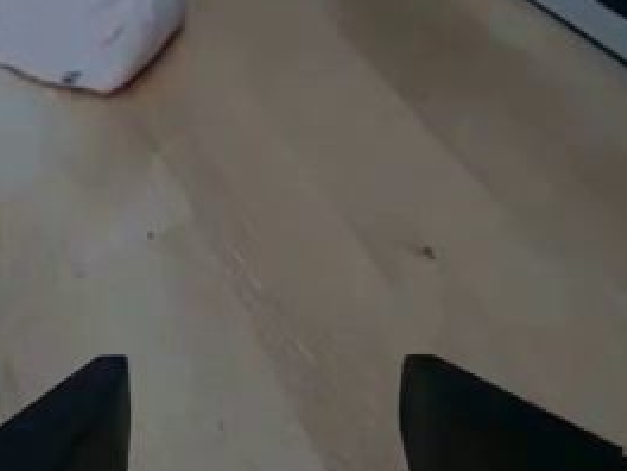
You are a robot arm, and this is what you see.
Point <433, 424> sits 0.10 m from the camera.
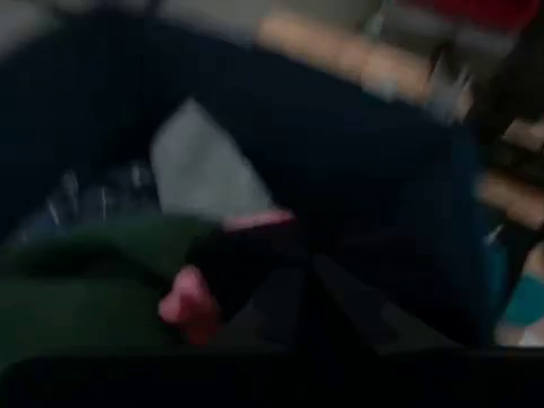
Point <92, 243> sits 0.18 m from the camera.
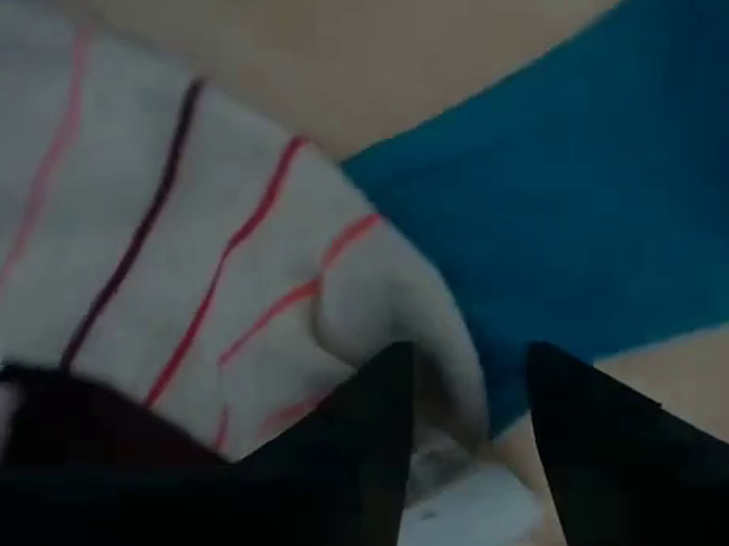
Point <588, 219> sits 0.12 m from the camera.
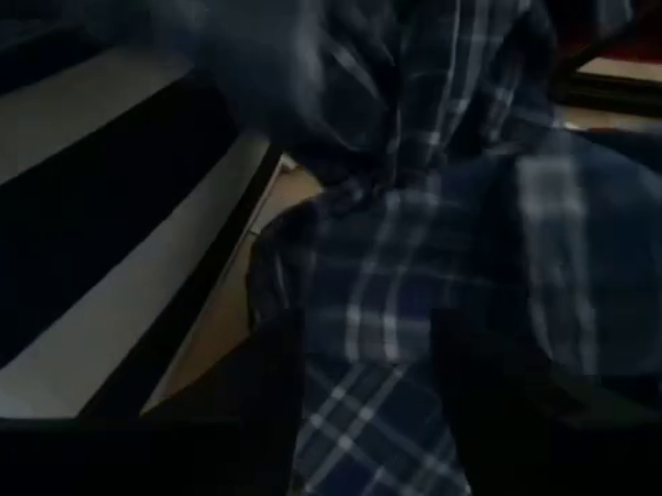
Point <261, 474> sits 0.06 m from the camera.
